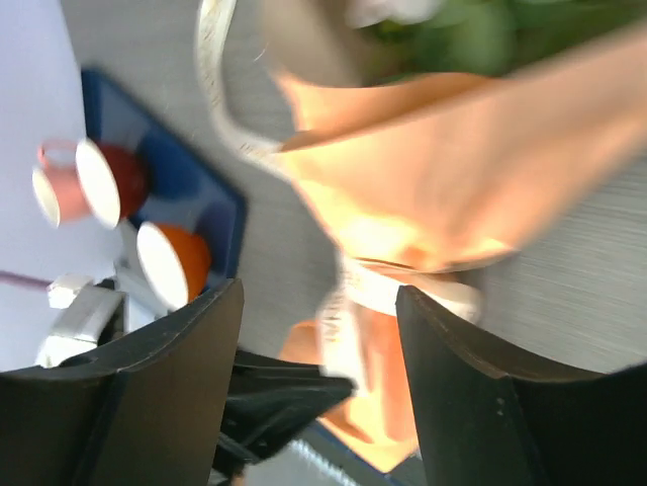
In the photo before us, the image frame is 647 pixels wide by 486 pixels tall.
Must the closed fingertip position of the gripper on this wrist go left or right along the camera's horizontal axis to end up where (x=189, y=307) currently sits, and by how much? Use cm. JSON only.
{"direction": "left", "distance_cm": 3.6}

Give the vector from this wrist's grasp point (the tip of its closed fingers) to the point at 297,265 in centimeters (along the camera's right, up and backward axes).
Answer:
(-2.6, -0.6, -26.2)

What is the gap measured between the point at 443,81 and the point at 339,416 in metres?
0.246

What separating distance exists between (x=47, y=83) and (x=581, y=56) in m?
0.743

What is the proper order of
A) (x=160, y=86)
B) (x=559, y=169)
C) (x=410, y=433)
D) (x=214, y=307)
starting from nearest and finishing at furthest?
(x=214, y=307) < (x=559, y=169) < (x=410, y=433) < (x=160, y=86)

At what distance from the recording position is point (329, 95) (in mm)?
158

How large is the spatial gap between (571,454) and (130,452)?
0.225ft

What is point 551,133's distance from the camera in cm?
13.8

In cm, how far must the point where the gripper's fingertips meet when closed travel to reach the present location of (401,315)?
3.2

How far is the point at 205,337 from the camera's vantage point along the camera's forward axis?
0.105 m

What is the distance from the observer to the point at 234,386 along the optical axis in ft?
0.814

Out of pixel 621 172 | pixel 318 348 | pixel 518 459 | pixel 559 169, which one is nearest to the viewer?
pixel 518 459

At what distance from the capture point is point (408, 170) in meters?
0.156

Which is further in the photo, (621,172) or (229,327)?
(621,172)

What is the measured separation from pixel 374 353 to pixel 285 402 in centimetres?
6.6

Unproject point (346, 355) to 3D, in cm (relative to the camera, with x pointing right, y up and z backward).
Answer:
(1.4, -7.3, -25.7)

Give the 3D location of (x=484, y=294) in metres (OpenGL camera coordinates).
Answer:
(0.115, -0.037, -0.284)

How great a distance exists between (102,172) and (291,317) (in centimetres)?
30.8

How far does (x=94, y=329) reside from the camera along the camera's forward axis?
0.677 feet

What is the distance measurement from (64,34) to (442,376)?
0.720m

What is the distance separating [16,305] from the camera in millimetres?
679

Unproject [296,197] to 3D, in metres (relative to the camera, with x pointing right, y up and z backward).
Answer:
(-0.027, 0.042, -0.377)

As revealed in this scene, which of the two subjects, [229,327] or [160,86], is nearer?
[229,327]

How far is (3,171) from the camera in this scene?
0.609 metres

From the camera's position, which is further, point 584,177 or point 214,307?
point 584,177

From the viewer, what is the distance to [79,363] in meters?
0.071

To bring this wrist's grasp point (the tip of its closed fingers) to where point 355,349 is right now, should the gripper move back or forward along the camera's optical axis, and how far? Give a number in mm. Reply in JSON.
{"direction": "forward", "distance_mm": 101}
